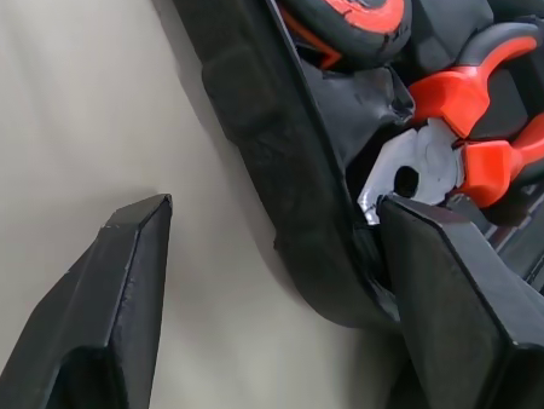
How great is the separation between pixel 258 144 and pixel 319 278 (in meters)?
0.033

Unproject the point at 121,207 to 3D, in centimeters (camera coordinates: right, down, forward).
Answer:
(-3.2, 0.1, 9.9)

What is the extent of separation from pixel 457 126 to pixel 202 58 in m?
0.075

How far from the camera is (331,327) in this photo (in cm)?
12.9

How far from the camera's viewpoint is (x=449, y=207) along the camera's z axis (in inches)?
5.32

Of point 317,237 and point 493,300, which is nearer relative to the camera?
point 493,300

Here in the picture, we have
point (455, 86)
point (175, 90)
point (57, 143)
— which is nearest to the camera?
point (57, 143)

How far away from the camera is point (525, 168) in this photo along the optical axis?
6.43 inches

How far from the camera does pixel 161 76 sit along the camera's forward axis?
112mm

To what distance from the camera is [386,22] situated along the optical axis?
11.5 cm

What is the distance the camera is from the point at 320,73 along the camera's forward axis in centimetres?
10.7

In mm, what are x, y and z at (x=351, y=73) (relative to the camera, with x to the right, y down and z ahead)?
(19, -31, 114)

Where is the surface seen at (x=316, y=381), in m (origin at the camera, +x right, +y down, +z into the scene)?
(0.011, 0.044, 0.121)

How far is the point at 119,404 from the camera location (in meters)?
0.065

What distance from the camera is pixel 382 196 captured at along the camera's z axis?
109 mm

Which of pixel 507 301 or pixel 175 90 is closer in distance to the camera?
pixel 507 301

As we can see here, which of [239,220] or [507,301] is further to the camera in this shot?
[239,220]

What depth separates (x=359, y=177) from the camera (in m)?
0.119

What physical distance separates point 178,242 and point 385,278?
4.5 cm

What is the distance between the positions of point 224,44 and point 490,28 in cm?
10.5

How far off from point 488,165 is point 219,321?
9.2 cm

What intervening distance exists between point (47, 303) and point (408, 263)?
0.212 feet

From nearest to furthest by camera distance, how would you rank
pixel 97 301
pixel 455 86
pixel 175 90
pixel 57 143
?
pixel 97 301
pixel 57 143
pixel 175 90
pixel 455 86
